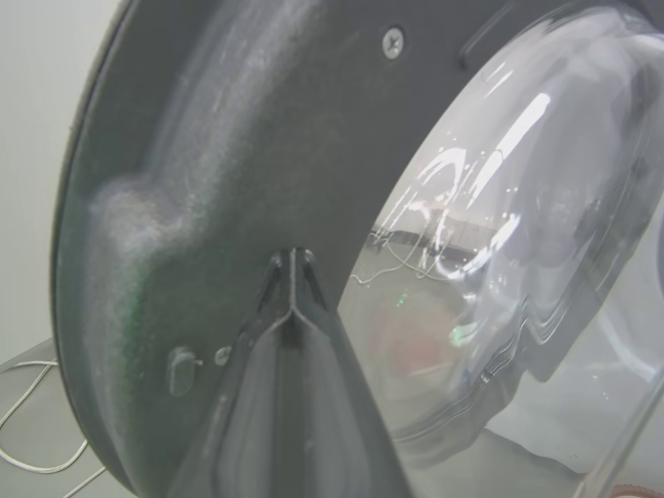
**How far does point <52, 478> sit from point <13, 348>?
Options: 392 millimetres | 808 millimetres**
392 millimetres

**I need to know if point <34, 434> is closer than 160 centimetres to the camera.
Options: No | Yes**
Yes

